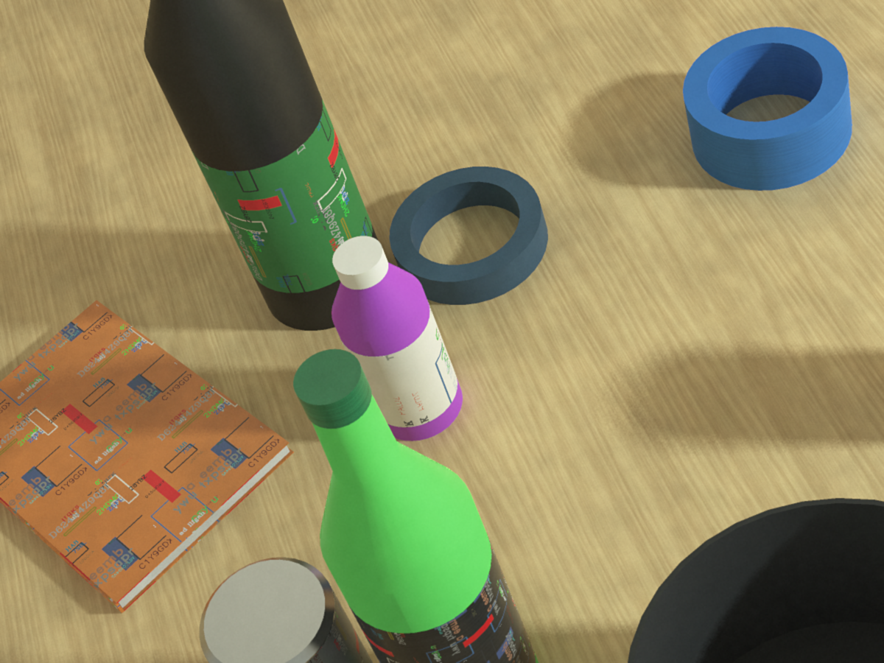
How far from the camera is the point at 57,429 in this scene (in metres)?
1.144

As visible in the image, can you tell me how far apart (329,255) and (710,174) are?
10.49 inches

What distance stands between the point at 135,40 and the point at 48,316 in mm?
297

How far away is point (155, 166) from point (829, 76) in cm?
50.9

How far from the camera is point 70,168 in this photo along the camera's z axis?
1332mm

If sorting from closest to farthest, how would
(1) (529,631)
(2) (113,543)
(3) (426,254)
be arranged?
(1) (529,631) < (2) (113,543) < (3) (426,254)

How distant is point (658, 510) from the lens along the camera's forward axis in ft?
3.291

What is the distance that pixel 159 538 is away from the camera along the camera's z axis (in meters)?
1.064

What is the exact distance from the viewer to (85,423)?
1.141 metres

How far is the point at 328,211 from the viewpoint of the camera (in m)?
1.091

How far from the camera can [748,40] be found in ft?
3.835

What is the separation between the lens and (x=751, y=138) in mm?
1110

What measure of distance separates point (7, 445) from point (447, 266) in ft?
1.042

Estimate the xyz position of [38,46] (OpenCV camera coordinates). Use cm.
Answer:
(-34.0, -24.1, 144.5)

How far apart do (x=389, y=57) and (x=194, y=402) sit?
13.63 inches

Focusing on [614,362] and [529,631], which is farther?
[614,362]

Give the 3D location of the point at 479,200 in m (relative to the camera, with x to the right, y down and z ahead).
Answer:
(0.026, -0.092, 1.194)

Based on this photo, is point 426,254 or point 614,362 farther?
point 426,254

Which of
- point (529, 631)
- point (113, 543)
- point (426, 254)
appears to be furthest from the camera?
point (426, 254)

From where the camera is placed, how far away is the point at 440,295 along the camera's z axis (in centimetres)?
114.1

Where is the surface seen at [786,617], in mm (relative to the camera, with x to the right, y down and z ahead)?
(185, 153, 918)

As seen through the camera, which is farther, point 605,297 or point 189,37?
point 605,297

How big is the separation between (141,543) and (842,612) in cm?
42.8
